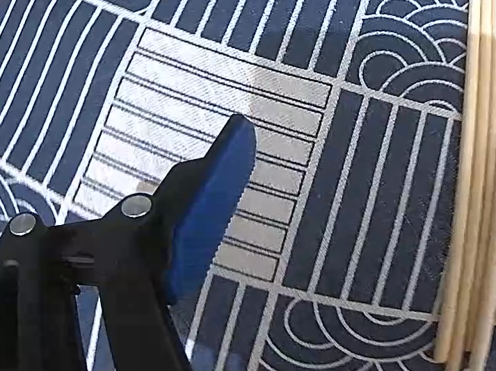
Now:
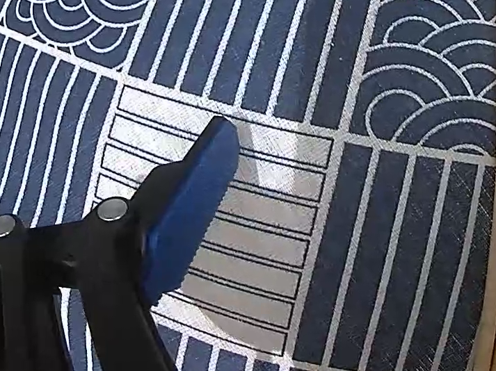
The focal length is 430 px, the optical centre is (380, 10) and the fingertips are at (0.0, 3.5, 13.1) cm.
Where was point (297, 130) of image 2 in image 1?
[301, 75]
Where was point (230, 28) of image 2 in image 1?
out of view
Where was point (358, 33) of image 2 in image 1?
[356, 4]
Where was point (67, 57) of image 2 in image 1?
out of view
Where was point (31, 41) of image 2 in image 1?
out of view
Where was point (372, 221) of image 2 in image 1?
[360, 157]
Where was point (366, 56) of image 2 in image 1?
[361, 22]
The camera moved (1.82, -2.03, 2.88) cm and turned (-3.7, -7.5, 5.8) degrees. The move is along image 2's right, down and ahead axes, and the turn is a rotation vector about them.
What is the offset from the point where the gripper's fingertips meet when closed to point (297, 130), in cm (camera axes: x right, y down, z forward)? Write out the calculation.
Match in image 1: (301, 75)
Lens distortion: small
Without the rotation = (301, 75) rotated by (3.7, 7.5, -5.8) degrees = (364, 51)
Disparity in y = 51 - 130 = -79 px
Pixels from centre = 51 - 10 = 41 px
Depth = (focal length * move down - pixels from centre * move ahead) / disparity = (430 * (-2.03) - 41 * 2.88) / (-79) = (-872.9 - 118.08) / (-79) = -990.98 / (-79) = 12.5 cm
Right of the camera = (x - centre x) * depth / focal length = (297 - 380) * 12.5 / 430 = -2.4 cm
Down from the camera = (y - centre y) * depth / focal length = (130 - 10) * 12.5 / 430 = 3.5 cm
Offset = (right, down, depth) - fingertips = (-2.4, 3.5, 12.5) - (0.0, 3.5, 13.1) = (-2.4, 0.0, -0.6) cm
Would closing now pinch that exact spot? maybe
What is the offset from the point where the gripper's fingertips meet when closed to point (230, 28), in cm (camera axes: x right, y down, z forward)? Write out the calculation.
Match in image 1: out of view, so can't triangulate
Depth: about 13.2 cm
Right of the camera: about -4.8 cm
Down from the camera: about 0.6 cm
Offset = (right, down, depth) - fingertips = (-4.8, 0.6, 13.2) - (0.0, 3.5, 13.1) = (-4.8, -2.9, 0.1) cm
Would closing now pinch that exact spot? no
